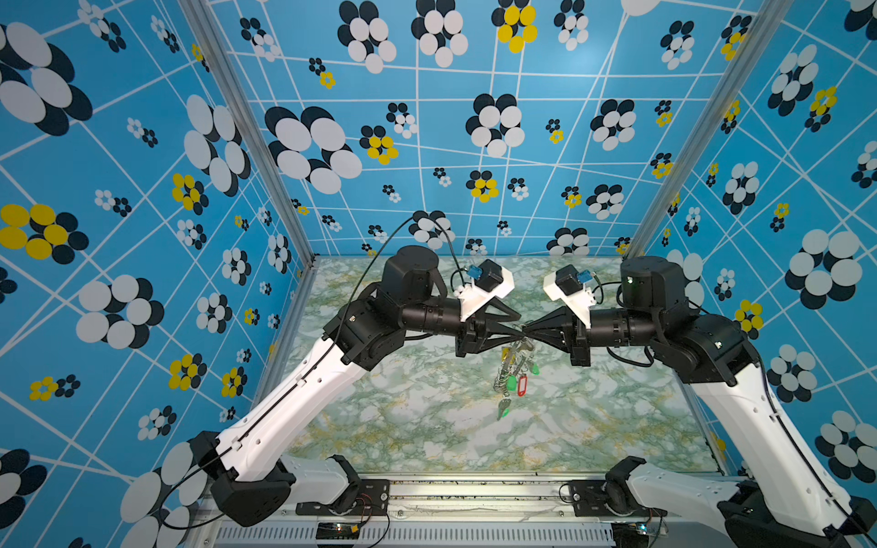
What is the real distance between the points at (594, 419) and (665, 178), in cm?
73.6
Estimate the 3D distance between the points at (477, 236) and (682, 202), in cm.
62.9
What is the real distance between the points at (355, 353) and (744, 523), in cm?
52.8
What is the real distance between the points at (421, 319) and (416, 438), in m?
0.49
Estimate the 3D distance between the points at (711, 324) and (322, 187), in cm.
101.3
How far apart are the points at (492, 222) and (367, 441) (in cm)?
76.9
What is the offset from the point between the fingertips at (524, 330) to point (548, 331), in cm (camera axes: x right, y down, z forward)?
3.9, 0.1, -0.5
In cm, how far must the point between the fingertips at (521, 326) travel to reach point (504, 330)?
5.3
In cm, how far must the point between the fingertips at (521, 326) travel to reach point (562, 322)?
6.3
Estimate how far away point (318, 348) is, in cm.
42.5
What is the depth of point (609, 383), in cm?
92.4
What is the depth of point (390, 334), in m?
0.43
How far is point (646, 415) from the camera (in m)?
0.87
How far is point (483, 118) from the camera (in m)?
0.89
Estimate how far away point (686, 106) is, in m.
0.85
